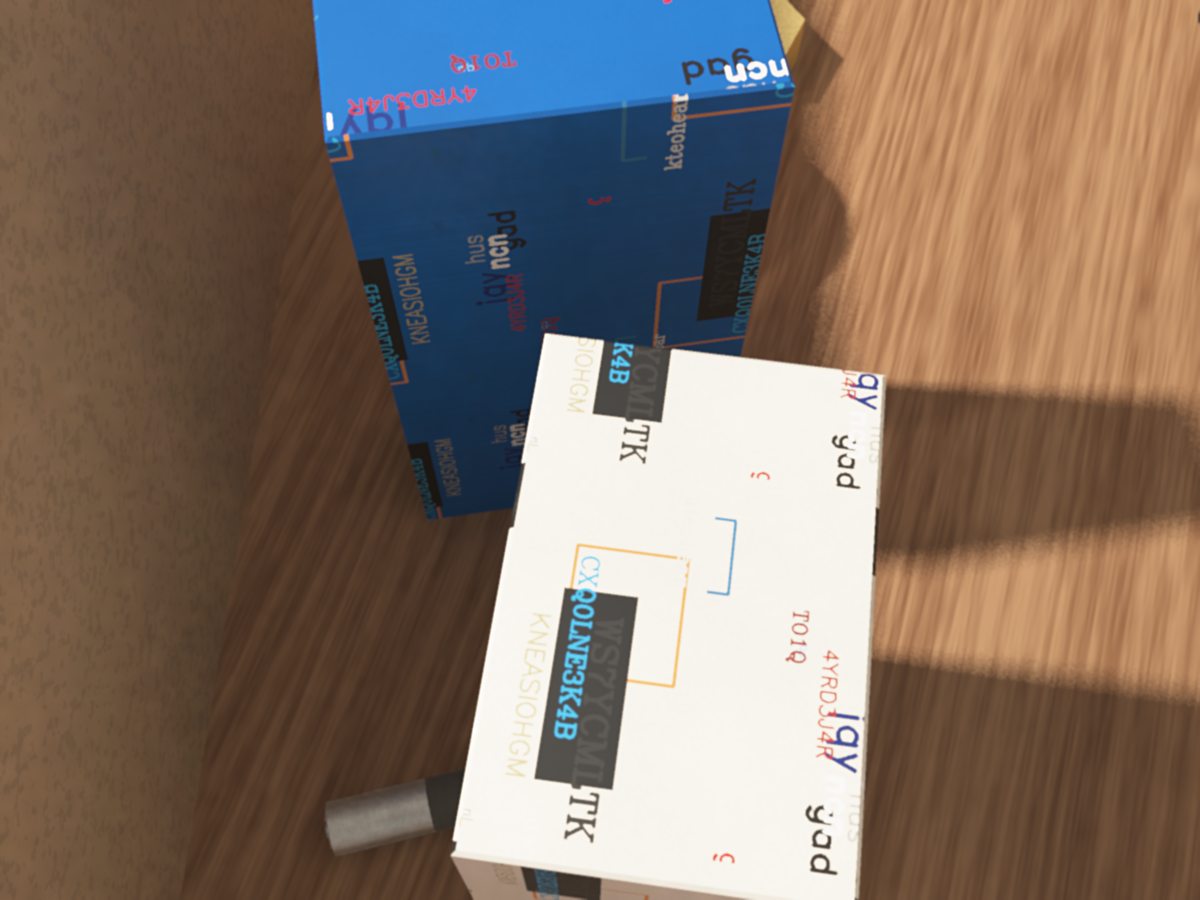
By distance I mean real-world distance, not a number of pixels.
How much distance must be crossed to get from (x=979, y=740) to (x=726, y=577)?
18.2 centimetres

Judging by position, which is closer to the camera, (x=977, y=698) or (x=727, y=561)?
(x=727, y=561)

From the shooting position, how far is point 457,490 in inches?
15.41

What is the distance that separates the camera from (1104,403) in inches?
16.81

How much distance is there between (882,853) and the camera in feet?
1.200

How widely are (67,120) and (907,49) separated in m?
0.319

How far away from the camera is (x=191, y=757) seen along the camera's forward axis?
1.199ft

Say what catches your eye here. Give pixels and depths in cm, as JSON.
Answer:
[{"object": "battery", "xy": [394, 813], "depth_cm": 35.6}]

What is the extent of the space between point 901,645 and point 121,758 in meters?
0.213

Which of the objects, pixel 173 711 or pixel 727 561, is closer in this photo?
pixel 727 561

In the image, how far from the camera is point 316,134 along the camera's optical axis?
471mm

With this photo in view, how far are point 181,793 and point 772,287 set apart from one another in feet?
0.776

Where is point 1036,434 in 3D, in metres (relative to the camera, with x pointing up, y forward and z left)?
(0.005, 0.422, -0.135)

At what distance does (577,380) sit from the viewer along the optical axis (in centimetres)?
24.6

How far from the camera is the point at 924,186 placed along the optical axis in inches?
18.24

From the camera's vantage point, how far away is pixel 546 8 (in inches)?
10.36

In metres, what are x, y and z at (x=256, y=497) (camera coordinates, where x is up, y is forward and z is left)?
(-0.014, 0.411, 0.104)

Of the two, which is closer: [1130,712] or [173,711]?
[173,711]
